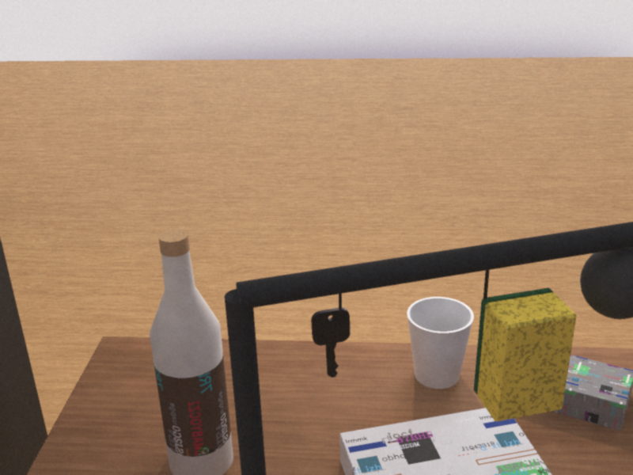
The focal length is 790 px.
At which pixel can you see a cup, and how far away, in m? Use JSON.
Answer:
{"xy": [438, 347], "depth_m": 1.006}

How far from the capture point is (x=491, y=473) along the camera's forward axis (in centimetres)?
85.0

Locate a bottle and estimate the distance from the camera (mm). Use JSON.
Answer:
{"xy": [189, 368], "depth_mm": 835}

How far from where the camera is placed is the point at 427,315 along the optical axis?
3.517ft

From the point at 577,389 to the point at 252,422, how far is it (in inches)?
21.86

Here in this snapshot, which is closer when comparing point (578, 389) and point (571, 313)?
point (571, 313)

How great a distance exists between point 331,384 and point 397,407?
9.8 cm

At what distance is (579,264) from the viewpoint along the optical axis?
109.48 inches

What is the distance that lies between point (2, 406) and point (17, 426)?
0.063 meters

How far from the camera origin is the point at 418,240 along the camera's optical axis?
297.3 centimetres

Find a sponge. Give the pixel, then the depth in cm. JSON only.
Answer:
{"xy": [523, 353], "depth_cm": 55.9}

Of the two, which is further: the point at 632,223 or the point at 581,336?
the point at 581,336

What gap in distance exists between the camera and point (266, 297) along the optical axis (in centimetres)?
52.0

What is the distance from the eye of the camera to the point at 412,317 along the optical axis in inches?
41.43

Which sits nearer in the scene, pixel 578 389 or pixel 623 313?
pixel 623 313

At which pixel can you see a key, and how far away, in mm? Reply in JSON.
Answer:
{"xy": [331, 333], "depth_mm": 558}

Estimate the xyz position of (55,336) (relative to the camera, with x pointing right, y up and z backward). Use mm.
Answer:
(-815, -308, -2472)

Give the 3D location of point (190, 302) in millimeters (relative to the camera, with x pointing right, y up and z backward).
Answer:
(-131, -67, -824)

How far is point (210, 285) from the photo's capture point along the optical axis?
8.927ft

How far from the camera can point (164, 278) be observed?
0.817m

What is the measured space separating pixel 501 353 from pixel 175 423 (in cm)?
44.5
